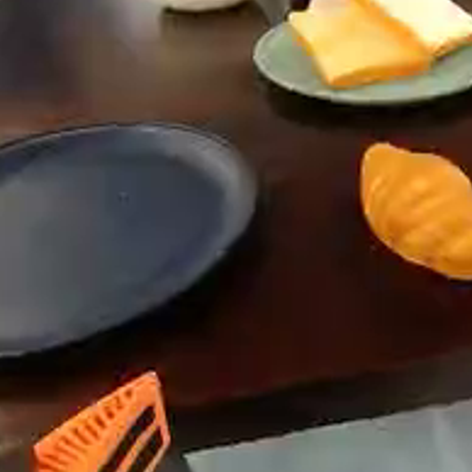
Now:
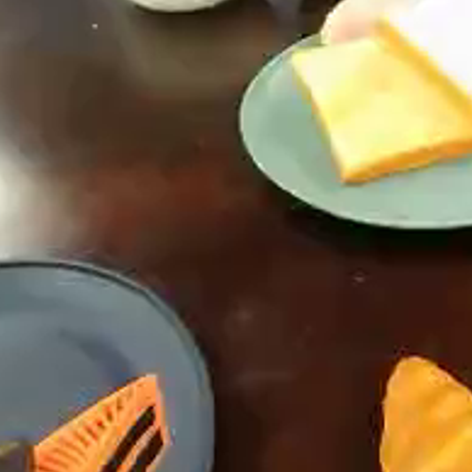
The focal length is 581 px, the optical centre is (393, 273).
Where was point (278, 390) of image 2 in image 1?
[293, 182]
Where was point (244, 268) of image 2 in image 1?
[263, 133]
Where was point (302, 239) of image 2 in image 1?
[302, 119]
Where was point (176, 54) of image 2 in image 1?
[199, 35]
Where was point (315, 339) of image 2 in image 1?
[314, 161]
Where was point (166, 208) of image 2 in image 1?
[205, 108]
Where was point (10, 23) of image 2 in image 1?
[69, 21]
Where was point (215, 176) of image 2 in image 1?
[237, 93]
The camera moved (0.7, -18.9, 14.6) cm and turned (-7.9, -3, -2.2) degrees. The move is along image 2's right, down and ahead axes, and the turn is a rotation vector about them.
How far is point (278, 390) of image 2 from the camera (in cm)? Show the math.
In image 1: (293, 182)
Lens distortion: small
With the camera's turn undone = (293, 182) rotated by (7.9, 3, 2.2) degrees = (327, 95)
Shift in y = 95 - 390 = -295 px
Pixels from centre = 95 - 273 = -178 px
Depth = (focal length * move down - pixels from centre * move ahead) / shift = (581 * (-18.9) - (-178) * 14.6) / (-295) = (-10980.9 - (-2598.8)) / (-295) = -8382.1 / (-295) = 28.4 cm
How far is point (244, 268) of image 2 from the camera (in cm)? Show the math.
In image 1: (263, 133)
Lens distortion: small
With the camera's turn undone = (263, 133) rotated by (7.9, 3, 2.2) degrees = (297, 42)
Shift in y = 42 - 268 = -226 px
Pixels from centre = 42 - 273 = -231 px
Depth = (focal length * move down - pixels from centre * move ahead) / shift = (581 * (-18.9) - (-231) * 14.6) / (-226) = (-10980.9 - (-3372.6)) / (-226) = -7608.3 / (-226) = 33.7 cm
